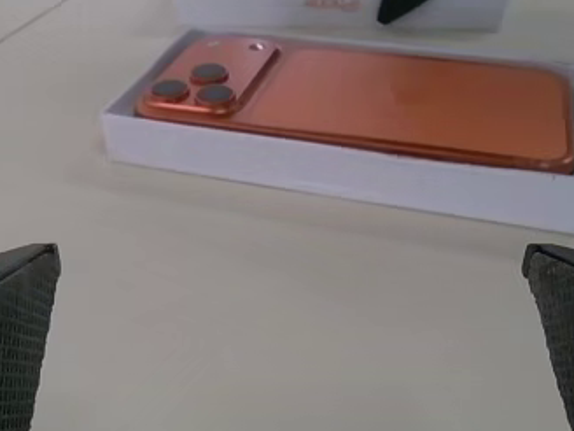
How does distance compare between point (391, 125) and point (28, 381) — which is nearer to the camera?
point (28, 381)

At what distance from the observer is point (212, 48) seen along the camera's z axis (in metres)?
0.304

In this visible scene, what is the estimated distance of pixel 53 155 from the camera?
0.911 ft

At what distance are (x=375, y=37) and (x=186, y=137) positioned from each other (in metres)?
0.155

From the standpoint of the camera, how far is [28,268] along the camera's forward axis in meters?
0.088

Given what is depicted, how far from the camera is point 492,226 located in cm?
23.7

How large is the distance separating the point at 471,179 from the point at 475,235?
0.019 metres

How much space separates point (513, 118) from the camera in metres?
0.254

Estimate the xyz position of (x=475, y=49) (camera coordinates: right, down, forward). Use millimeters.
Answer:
(93, -83, 352)

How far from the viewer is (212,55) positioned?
0.298m

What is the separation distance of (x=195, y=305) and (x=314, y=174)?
7.2cm

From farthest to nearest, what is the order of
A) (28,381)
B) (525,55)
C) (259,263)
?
(525,55) > (259,263) > (28,381)

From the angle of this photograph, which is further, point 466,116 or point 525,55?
point 525,55

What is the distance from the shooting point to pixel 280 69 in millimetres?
291

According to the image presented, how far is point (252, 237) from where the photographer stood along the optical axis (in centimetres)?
23.3

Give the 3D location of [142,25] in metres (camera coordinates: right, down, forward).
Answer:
(-0.083, -0.109, 0.389)

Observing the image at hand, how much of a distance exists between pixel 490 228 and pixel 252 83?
0.354 feet
